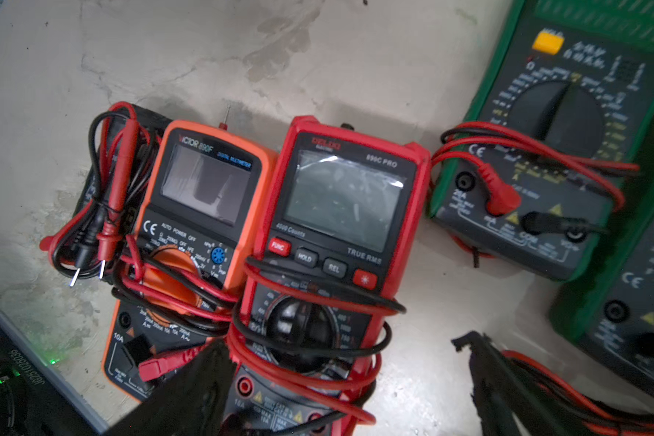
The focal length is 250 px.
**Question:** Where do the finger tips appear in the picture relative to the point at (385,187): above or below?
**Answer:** below

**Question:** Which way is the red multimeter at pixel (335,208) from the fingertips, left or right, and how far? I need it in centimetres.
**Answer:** 0.8 cm left

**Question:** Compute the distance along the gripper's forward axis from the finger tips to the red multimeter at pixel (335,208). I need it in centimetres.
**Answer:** 5.6 cm

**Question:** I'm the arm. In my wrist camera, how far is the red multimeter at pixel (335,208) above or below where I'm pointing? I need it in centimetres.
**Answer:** 3.2 cm up

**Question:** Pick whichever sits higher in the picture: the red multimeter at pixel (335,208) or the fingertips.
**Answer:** the red multimeter at pixel (335,208)

